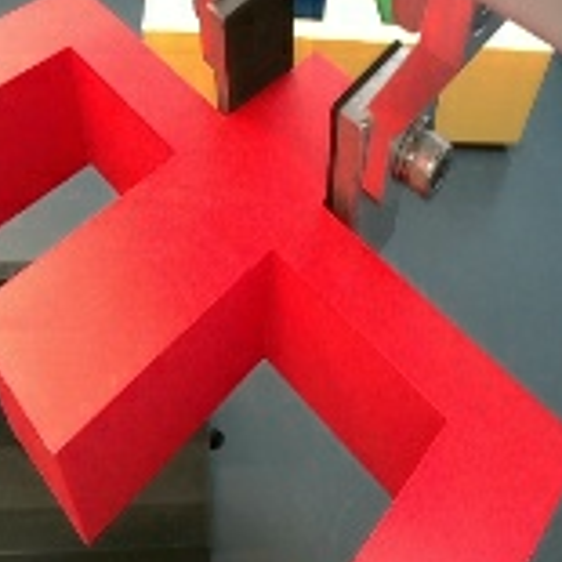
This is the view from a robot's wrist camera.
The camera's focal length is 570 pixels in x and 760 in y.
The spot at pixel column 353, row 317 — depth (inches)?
4.6 in
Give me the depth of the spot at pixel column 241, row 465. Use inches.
9.2 in
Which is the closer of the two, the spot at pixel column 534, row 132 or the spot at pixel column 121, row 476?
the spot at pixel column 121, row 476
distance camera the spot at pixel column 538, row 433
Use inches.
4.2 in
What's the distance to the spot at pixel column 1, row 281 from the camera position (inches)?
8.3 in
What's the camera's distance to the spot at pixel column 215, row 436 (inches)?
9.4 in
